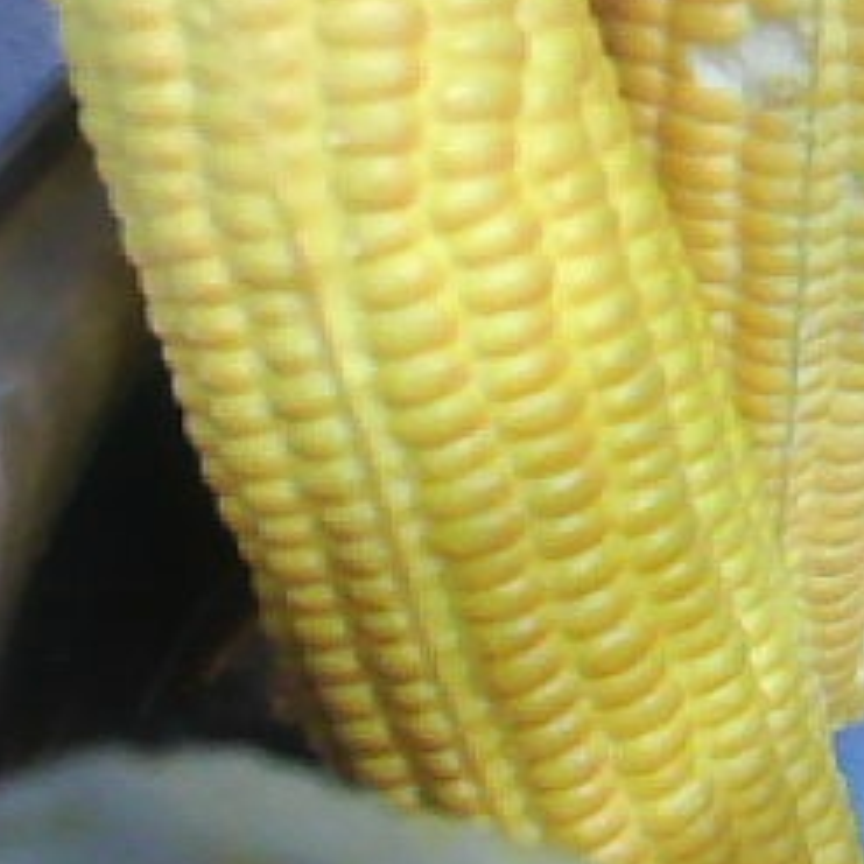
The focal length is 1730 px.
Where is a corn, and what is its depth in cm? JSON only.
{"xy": [421, 292], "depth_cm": 14.1}
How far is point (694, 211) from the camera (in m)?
0.175
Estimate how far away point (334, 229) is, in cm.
13.9
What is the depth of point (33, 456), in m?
0.154
